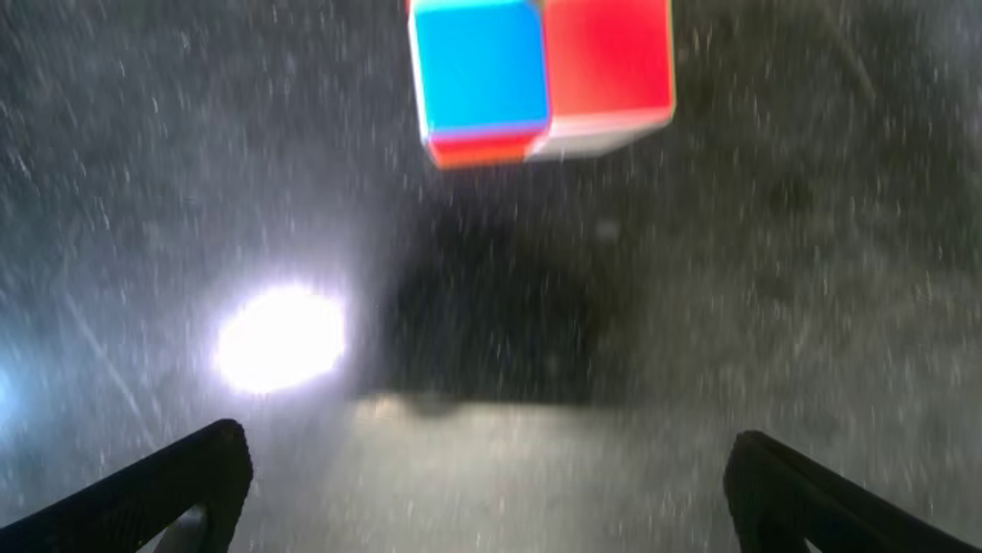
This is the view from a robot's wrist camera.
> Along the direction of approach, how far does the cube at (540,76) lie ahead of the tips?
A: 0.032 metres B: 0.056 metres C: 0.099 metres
A: 0.032 metres
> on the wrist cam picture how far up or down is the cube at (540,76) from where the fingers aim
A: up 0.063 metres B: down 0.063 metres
A: up 0.063 metres
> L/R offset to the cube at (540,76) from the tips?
right 0.009 metres
